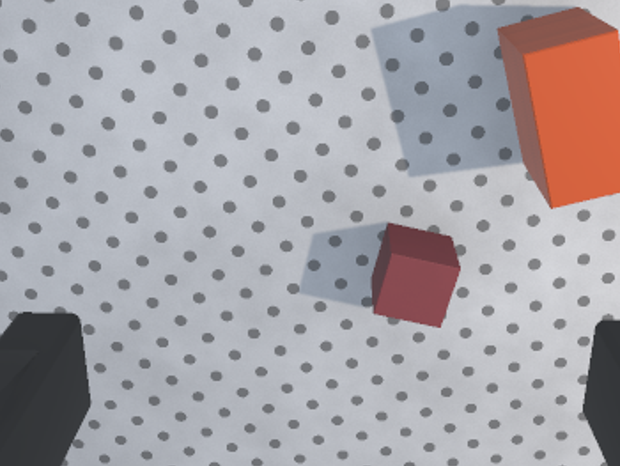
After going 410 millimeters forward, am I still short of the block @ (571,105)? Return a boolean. False
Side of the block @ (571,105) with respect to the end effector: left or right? right
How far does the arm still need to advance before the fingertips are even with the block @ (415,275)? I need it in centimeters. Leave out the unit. 19.4
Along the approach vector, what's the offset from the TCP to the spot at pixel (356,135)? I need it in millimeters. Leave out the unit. 224
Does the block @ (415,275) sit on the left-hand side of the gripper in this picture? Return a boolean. False
